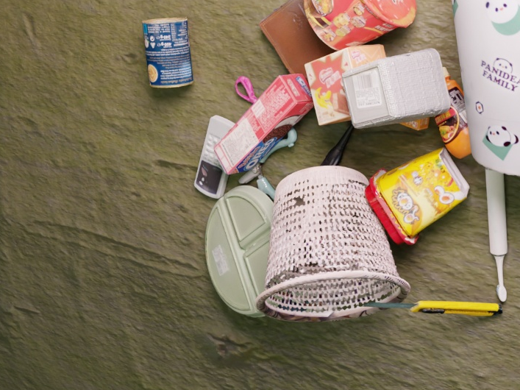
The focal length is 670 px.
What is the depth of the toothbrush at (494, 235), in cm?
101.3
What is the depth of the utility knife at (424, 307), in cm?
102.5
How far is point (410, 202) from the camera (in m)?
0.949
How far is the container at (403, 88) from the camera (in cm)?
89.6
